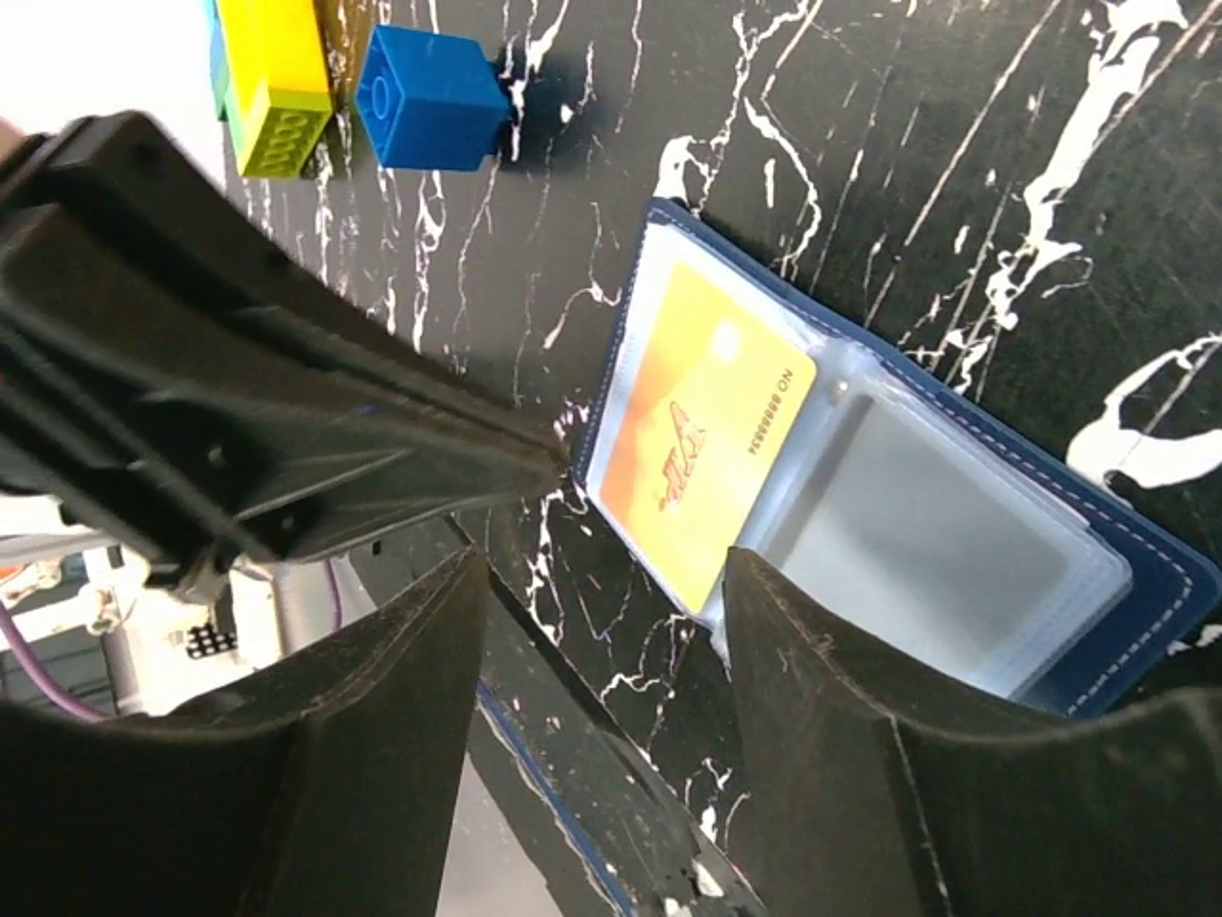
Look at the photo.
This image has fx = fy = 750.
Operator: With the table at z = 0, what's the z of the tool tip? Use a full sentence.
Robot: The tool tip's height over the table is 2.7in.
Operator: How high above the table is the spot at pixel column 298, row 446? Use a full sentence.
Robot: Measured up from the table, the spot at pixel column 298, row 446 is at 4.1in.
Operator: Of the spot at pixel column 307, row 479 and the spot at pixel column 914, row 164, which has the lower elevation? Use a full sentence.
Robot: Of the spot at pixel column 307, row 479 and the spot at pixel column 914, row 164, the spot at pixel column 914, row 164 is lower.
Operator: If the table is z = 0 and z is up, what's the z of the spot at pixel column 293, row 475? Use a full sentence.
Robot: Relative to the table, the height of the spot at pixel column 293, row 475 is 4.1in.
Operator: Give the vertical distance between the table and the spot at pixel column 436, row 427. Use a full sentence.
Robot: Measured up from the table, the spot at pixel column 436, row 427 is at 3.1in.
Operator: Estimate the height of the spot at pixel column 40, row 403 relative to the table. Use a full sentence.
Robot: Measured up from the table, the spot at pixel column 40, row 403 is at 6.0in.
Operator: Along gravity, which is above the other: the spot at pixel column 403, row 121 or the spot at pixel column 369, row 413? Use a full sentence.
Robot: Of the spot at pixel column 403, row 121 and the spot at pixel column 369, row 413, the spot at pixel column 369, row 413 is higher.
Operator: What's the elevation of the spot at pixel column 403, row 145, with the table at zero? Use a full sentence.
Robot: Measured up from the table, the spot at pixel column 403, row 145 is at 1.5in.
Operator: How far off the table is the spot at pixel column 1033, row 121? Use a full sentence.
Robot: The spot at pixel column 1033, row 121 is 0.0in above the table.
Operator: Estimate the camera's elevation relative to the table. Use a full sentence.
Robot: The camera is 5.9in above the table.
